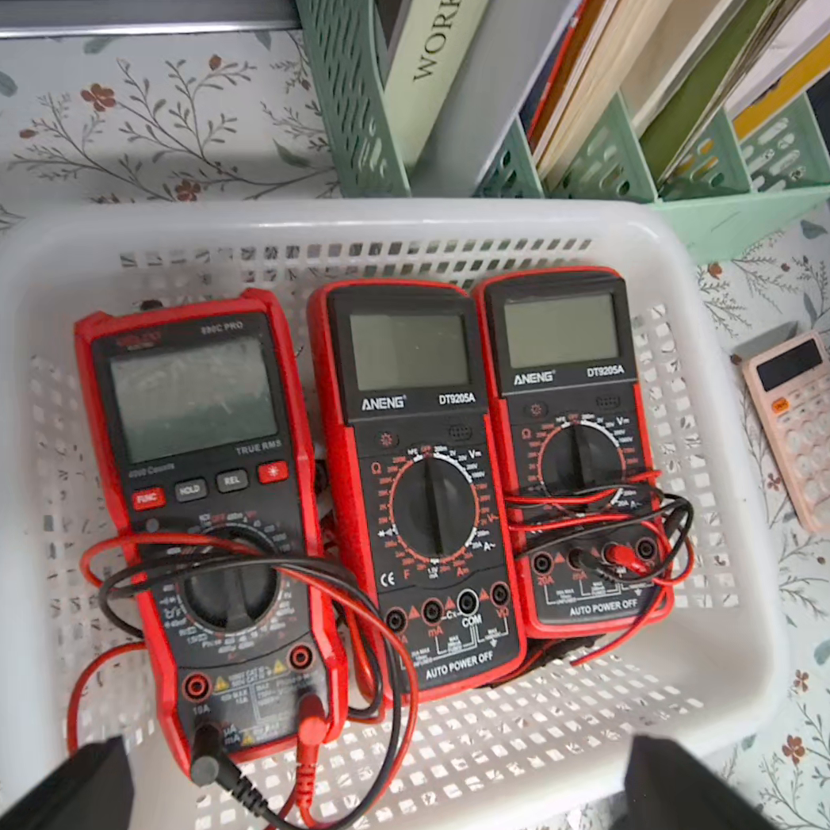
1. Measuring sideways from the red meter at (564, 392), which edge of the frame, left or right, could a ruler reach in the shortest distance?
Right.
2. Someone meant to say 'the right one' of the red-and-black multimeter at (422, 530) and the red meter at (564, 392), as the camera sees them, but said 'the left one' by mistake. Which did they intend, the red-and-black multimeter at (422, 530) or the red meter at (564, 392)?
The red meter.
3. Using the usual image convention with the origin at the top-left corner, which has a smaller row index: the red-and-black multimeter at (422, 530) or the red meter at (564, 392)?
The red meter.
